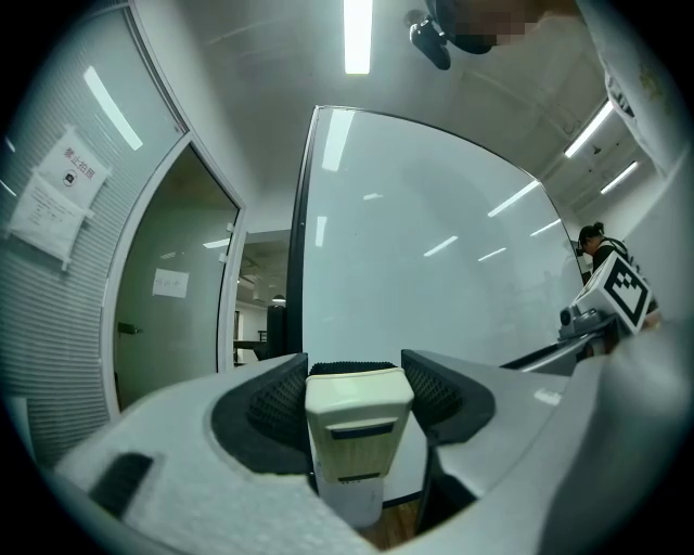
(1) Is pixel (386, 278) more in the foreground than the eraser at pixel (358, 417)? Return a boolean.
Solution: False
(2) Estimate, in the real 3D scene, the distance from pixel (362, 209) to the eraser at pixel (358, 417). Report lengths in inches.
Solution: 9.8 in
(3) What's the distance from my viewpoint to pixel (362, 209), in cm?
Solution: 24.4 cm
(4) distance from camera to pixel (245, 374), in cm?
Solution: 5.7 cm
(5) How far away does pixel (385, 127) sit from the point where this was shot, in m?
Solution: 0.345 m
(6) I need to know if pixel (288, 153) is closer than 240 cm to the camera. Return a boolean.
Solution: True
